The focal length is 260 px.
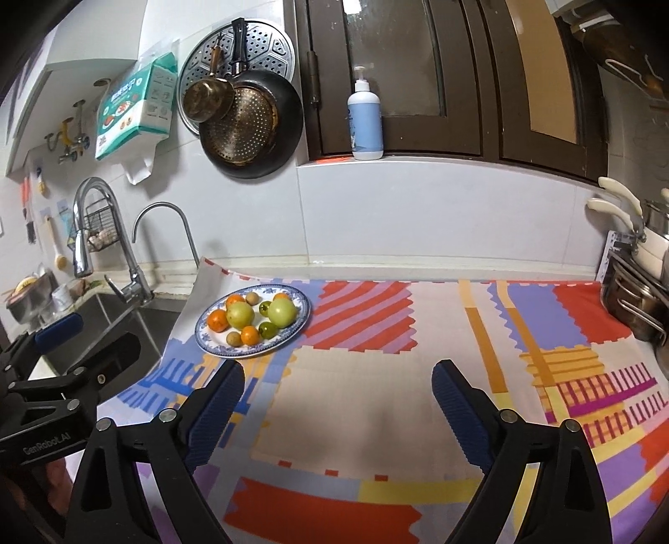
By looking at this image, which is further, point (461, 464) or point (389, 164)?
point (389, 164)

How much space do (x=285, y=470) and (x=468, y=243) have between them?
0.480 m

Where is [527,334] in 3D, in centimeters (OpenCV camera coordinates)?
(31.6, 7.7, 34.3)

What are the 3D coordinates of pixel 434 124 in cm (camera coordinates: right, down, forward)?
(18.9, -32.3, 41.0)

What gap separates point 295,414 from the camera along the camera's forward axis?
277mm

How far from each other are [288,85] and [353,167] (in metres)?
0.199

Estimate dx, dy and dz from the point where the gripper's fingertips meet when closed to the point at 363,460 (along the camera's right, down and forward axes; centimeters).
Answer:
(2.5, 13.9, 9.0)

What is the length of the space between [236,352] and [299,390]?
0.395 ft

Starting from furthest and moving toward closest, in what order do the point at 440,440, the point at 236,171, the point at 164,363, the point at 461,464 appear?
the point at 236,171
the point at 164,363
the point at 440,440
the point at 461,464

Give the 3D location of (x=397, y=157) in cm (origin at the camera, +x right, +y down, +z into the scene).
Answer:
(11.3, -25.1, 44.3)

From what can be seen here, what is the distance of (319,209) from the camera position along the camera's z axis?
480mm

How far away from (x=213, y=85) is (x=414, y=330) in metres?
0.534

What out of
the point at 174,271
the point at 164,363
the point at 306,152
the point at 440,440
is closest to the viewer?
the point at 440,440

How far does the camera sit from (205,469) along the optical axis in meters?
0.205

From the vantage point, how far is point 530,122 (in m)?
0.341

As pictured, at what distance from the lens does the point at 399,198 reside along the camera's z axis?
0.441 meters

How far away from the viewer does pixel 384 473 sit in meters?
0.204

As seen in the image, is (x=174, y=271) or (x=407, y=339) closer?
(x=407, y=339)

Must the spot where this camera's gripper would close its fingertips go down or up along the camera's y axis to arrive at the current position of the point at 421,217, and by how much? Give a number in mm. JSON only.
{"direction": "up", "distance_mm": 168}

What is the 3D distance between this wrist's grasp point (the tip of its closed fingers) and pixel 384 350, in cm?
24.8

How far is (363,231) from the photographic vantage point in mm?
487

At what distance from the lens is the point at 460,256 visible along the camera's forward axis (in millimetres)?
473

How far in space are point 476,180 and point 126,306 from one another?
0.925 meters

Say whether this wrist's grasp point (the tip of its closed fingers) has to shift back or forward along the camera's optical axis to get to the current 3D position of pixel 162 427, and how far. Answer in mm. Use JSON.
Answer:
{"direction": "back", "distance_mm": 72}

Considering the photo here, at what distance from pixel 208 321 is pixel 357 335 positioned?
25.7 centimetres

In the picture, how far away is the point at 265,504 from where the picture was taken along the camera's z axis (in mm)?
177
